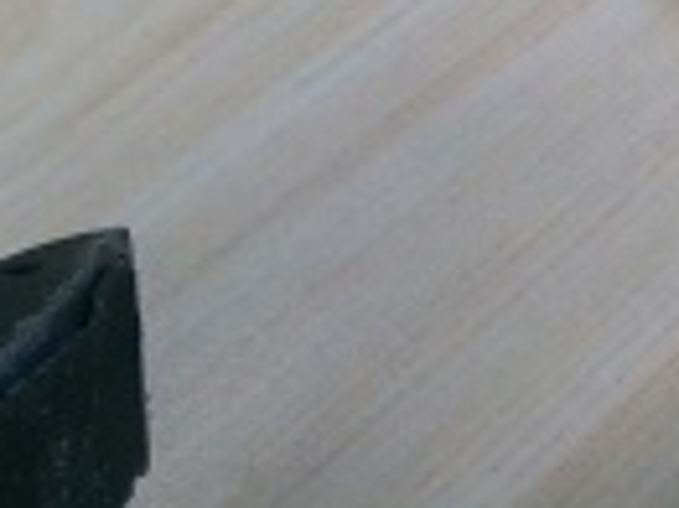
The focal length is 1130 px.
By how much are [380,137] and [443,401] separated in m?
0.038

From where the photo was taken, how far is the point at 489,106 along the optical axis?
152 mm

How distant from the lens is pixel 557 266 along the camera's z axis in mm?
141

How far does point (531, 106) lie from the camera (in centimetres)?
15.2

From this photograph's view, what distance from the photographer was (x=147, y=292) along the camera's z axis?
138 mm

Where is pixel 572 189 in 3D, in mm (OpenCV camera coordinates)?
(31, -9, 146)

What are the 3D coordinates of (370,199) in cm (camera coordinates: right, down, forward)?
(0.4, -0.7, 14.5)

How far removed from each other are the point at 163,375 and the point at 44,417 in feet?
0.173

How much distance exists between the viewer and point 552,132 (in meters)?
0.150

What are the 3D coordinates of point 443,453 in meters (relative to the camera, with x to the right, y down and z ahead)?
(0.012, 0.023, 0.129)

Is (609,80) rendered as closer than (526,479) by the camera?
No

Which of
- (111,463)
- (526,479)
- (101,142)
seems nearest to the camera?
(111,463)

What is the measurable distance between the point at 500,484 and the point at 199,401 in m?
0.035

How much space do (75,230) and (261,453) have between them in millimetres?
37

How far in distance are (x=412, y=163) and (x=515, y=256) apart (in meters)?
0.019

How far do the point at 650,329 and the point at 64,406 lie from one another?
7.9cm

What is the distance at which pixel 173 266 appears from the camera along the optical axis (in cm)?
14.0

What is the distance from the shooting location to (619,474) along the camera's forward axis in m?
0.128

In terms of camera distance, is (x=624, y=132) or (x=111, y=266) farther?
(x=624, y=132)

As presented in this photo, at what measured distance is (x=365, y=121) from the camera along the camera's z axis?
15.0 centimetres

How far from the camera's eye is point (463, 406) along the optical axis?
0.132 metres

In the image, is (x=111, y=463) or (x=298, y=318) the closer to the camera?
(x=111, y=463)

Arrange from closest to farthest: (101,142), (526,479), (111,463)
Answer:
(111,463) → (526,479) → (101,142)
